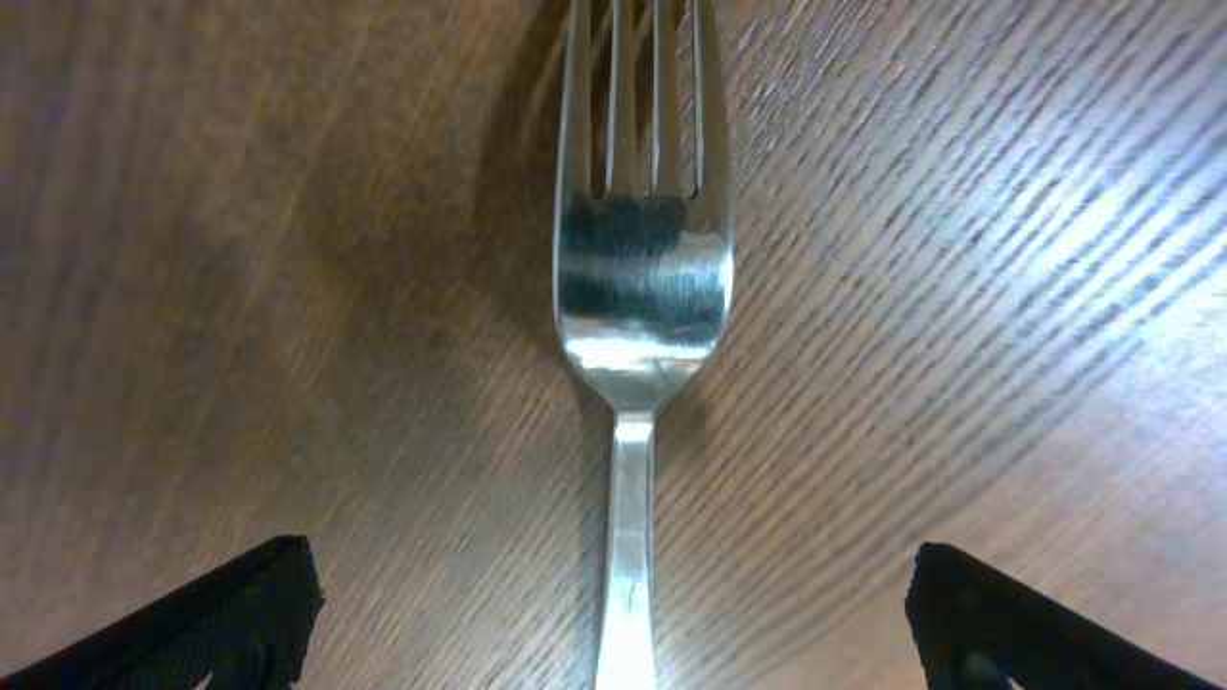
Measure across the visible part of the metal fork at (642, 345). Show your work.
Physical size ≈ 2.4 cm
Opposite edges: (562, 345), (716, 345)
Apparent size = 716 - 562 = 154 px
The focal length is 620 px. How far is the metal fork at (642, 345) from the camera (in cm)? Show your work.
Depth = focal length * physical size / apparent size = 620 * 2.4 / 154 = 9.7 cm
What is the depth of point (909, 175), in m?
0.104
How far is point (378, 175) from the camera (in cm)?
9.9
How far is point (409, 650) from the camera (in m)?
0.144
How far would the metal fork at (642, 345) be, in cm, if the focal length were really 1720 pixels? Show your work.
Depth = focal length * physical size / apparent size = 1720 * 2.4 / 154 = 26.8 cm
